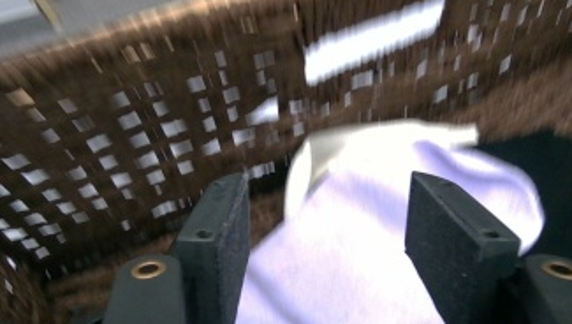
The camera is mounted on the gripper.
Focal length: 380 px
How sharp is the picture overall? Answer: Soft and somewhat blurry
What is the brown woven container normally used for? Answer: Holding laundry or household items
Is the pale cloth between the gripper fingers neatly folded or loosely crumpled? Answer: The pale cloth is lying loosely crumpled.
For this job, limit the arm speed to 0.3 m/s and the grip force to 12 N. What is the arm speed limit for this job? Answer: The arm speed limit is 0.3 m/s.
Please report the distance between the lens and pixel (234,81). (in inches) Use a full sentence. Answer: Measured from the camera, pixel (234,81) is 6.0 inches away.
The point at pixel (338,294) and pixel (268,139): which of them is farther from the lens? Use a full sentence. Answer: Between pixel (268,139) and the point at pixel (338,294), the one that lies farther from the camera is pixel (268,139).
